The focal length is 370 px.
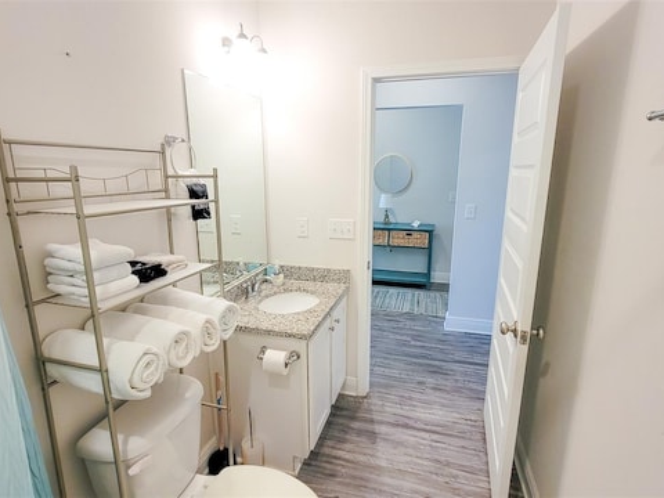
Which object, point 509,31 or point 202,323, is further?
point 509,31

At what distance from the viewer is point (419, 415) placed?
2.36 meters

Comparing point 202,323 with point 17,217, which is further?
point 202,323

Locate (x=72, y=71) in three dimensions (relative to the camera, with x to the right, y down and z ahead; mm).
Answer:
(-778, -533, 1098)

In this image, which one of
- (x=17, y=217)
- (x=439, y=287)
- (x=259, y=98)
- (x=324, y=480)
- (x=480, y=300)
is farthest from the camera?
(x=439, y=287)

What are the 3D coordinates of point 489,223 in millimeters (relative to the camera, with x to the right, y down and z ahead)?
(1386, -227, 3265)

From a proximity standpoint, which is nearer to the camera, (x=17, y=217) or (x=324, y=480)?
(x=17, y=217)

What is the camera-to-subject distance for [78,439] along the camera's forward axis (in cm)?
116

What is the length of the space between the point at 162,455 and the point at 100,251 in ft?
2.26

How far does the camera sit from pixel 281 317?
1871 millimetres

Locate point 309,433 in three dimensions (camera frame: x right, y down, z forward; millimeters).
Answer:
(-114, 918, 1831)

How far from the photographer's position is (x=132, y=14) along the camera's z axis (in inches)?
51.3

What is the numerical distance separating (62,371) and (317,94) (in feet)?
5.99

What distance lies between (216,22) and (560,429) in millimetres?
2322

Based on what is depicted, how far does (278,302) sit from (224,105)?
1113mm

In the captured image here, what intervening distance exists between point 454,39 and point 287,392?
6.61 feet

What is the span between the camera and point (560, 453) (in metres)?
1.41

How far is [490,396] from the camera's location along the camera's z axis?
2040mm

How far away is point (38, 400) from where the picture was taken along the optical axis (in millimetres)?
1038

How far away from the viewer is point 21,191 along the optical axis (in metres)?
0.97

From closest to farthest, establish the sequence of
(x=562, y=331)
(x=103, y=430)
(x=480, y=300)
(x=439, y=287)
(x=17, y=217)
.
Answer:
(x=17, y=217)
(x=103, y=430)
(x=562, y=331)
(x=480, y=300)
(x=439, y=287)

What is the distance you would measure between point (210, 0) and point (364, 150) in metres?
1.05

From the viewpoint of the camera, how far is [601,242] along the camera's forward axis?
3.84ft
